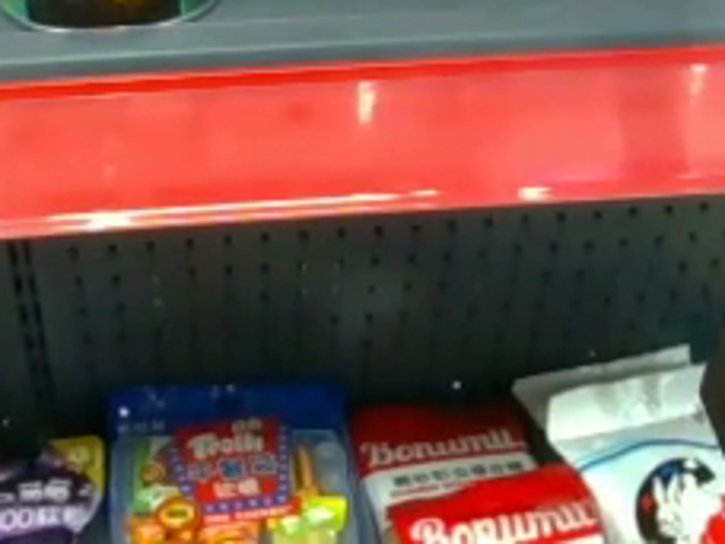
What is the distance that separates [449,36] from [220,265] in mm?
415

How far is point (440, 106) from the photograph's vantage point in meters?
0.297

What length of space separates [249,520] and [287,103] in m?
0.394

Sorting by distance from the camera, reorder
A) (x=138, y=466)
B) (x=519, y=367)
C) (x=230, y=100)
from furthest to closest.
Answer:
(x=519, y=367), (x=138, y=466), (x=230, y=100)

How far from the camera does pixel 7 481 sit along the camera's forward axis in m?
0.655

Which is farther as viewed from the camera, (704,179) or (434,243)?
(434,243)

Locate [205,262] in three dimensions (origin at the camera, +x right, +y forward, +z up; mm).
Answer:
(-105, 687, 6)

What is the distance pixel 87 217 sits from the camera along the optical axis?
0.281 meters

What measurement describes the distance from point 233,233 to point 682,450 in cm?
32.1

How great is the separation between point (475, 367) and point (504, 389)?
0.098 ft

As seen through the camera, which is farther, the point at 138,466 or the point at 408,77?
the point at 138,466

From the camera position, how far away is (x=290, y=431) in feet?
2.280

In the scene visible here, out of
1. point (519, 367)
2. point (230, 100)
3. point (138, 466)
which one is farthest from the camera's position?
point (519, 367)

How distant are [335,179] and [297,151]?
0.013 metres

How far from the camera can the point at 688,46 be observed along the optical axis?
0.309m

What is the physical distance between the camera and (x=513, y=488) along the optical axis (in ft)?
2.161

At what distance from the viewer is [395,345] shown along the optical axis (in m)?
0.759

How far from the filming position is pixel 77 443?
0.681 metres

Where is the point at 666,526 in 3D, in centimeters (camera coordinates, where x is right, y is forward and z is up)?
(18.4, 64.5, -15.7)

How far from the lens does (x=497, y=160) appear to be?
0.303 metres

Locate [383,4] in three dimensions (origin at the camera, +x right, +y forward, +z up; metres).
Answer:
(0.005, 0.314, 0.076)

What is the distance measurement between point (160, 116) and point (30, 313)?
0.435 meters

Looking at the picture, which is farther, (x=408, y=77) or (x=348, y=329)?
(x=348, y=329)
